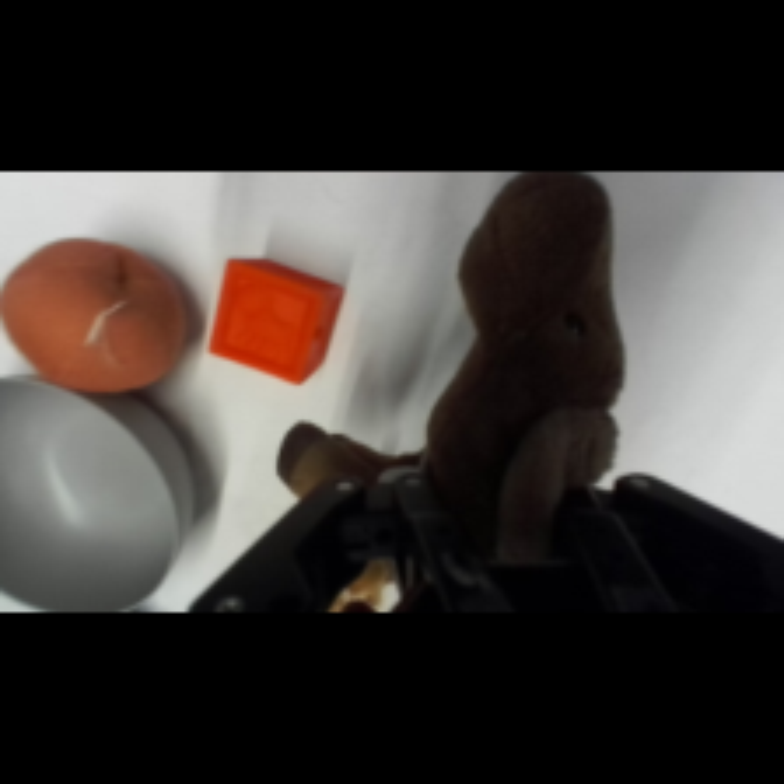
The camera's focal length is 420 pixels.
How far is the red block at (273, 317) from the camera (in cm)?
23.0
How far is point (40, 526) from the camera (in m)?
0.32
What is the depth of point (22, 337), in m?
0.22
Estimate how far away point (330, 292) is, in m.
0.24
